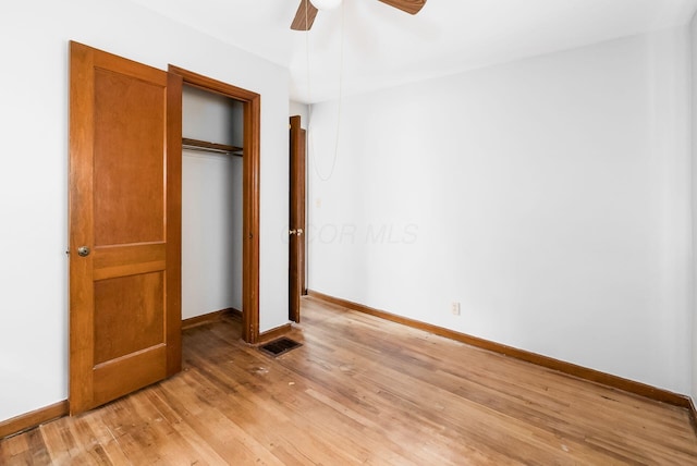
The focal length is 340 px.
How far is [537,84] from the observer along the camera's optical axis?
108 inches

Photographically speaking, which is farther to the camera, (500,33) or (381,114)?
(381,114)

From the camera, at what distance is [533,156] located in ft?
9.14

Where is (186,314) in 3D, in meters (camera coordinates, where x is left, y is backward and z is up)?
(1.65, -3.49, -0.83)

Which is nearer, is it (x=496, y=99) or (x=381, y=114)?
(x=496, y=99)

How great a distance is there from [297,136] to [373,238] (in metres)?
1.40

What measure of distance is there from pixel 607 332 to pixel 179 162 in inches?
132

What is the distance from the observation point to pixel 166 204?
238 centimetres

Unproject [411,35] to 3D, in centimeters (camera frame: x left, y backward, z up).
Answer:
(-47, -255, 148)

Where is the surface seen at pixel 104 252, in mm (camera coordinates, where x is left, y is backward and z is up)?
(1503, -2102, -117)

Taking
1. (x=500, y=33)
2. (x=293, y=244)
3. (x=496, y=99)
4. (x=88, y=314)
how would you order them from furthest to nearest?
(x=293, y=244) > (x=496, y=99) > (x=500, y=33) > (x=88, y=314)

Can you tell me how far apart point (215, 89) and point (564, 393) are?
346 cm

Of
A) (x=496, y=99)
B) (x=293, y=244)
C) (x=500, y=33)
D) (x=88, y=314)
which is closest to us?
(x=88, y=314)

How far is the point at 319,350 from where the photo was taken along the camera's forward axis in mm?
3010

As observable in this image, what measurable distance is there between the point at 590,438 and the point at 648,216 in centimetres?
151

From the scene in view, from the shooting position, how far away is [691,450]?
1.85 metres

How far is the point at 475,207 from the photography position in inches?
123

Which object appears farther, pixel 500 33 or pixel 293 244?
pixel 293 244

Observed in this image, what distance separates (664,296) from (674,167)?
0.87m

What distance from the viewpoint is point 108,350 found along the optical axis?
215 cm

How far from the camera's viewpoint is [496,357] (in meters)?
2.93

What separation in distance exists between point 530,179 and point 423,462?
2.24 meters

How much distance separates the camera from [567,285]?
2668 mm
